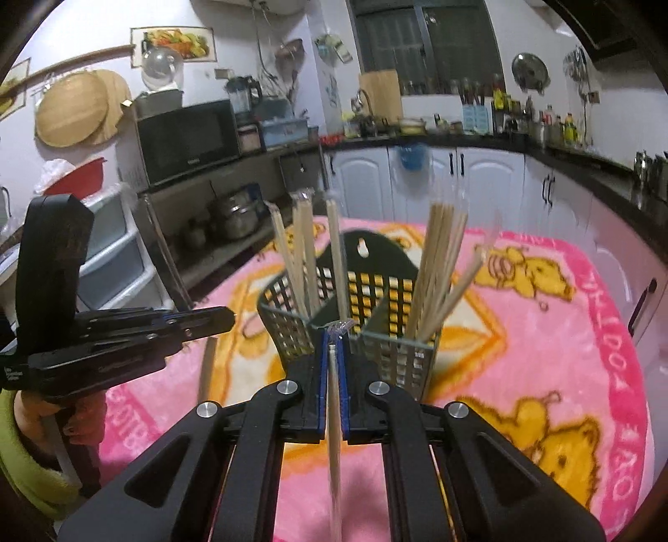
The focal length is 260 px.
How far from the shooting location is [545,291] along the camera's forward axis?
0.322m

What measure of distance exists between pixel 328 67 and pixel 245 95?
1.056 metres

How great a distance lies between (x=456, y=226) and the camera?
0.191 metres

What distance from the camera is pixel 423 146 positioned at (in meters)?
1.235

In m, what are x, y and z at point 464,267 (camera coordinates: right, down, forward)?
(0.246, -0.012, 0.431)

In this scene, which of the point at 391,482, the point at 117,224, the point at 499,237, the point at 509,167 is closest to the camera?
the point at 391,482

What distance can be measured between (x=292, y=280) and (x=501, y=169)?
1408 mm

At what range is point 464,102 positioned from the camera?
1.376 metres

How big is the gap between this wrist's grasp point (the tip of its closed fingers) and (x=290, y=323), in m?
0.123

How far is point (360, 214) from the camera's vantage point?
1705 mm

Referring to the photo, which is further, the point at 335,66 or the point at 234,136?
the point at 335,66

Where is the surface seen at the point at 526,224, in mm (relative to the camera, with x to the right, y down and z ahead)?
(1064, -270, 1084)

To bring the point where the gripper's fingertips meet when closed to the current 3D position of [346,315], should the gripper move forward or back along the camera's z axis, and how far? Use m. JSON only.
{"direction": "forward", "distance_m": 0.130}

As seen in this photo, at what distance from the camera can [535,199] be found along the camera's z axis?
90.9 centimetres

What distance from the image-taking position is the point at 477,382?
23.8 centimetres

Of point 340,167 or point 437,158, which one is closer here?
point 437,158

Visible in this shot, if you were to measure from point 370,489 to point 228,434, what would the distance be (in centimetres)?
19.1

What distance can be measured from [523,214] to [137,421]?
1.714 metres

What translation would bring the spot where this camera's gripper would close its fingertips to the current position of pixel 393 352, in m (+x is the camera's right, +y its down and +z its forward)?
(0.048, 0.027, 0.064)

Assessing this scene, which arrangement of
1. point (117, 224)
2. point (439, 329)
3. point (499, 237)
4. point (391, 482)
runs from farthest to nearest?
point (117, 224) → point (499, 237) → point (439, 329) → point (391, 482)

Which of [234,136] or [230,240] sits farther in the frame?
[230,240]

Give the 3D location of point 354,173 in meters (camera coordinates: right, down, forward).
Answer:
(0.148, -0.645, 1.551)

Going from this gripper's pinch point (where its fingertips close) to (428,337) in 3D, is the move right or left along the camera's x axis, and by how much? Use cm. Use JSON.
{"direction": "right", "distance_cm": 7.2}

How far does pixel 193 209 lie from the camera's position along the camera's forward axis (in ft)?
3.961

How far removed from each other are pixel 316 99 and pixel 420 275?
1.917m

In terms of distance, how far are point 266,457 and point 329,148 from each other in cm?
169.9

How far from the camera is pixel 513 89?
3.642 ft
